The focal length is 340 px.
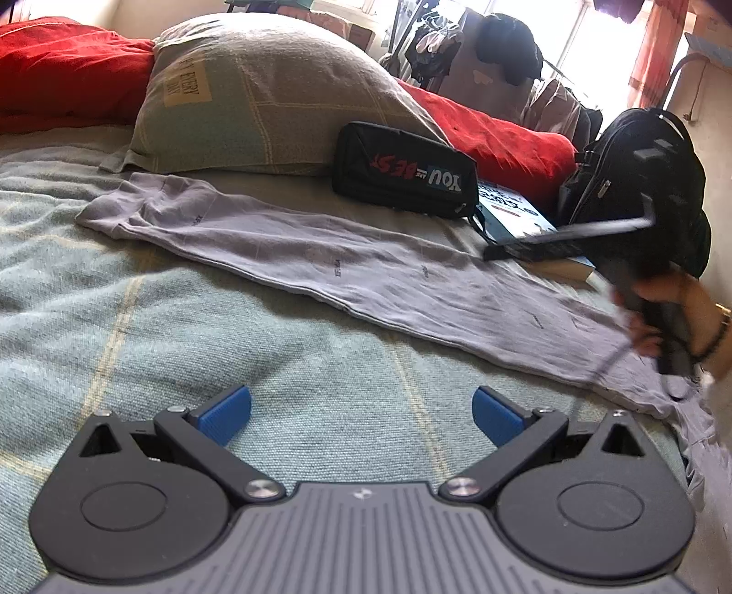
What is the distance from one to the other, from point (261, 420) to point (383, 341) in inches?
3.63

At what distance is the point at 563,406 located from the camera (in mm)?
206

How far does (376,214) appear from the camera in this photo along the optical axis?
360 mm

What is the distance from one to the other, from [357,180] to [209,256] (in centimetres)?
20.8

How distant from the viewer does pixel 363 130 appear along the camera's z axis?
0.347 m

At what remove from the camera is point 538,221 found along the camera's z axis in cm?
53.3

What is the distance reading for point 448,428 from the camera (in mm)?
165

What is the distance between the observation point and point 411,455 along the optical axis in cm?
14.5

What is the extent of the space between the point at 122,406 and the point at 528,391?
0.760ft

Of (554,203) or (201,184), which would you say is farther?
(554,203)

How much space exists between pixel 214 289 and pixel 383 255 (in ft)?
0.470

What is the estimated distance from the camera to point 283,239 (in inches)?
9.58

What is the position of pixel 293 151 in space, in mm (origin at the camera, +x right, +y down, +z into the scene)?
(-75, -171, 341)

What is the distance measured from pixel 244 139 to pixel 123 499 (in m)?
0.353

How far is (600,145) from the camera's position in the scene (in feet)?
1.792

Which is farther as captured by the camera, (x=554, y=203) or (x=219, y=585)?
(x=554, y=203)

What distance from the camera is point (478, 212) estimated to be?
0.453 meters

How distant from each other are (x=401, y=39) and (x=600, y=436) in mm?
1970

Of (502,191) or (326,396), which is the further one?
(502,191)

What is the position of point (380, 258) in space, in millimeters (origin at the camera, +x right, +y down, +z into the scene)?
(15, -40, 278)

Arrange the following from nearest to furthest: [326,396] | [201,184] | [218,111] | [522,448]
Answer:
[522,448] → [326,396] → [201,184] → [218,111]

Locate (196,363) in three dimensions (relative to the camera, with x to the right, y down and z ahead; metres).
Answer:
(-0.076, 0.025, 0.144)

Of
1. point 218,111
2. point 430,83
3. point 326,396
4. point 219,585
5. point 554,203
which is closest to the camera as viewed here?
point 219,585
